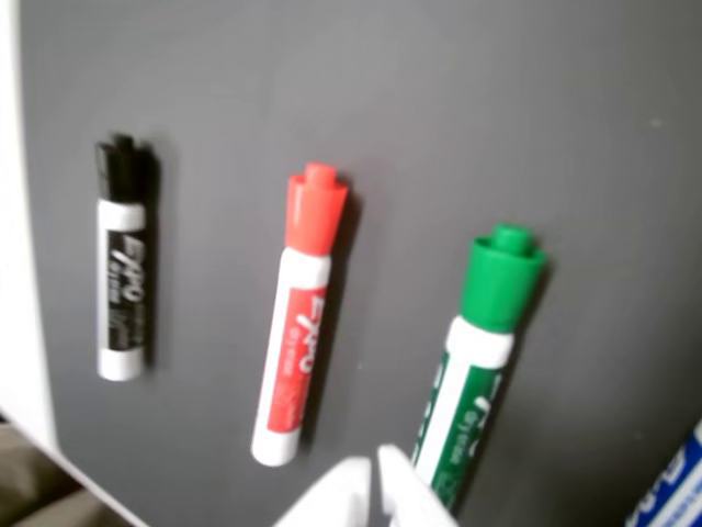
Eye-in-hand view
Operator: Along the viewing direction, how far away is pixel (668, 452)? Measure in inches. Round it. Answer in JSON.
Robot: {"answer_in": 4}
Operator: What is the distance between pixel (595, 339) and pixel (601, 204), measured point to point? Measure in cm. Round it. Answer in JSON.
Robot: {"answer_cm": 4}
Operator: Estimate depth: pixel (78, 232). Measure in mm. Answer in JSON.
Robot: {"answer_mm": 228}
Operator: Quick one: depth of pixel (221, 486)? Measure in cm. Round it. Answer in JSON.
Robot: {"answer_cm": 22}
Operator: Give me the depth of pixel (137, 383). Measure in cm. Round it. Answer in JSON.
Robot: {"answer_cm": 23}
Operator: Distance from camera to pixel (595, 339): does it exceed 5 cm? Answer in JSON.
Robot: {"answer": true}
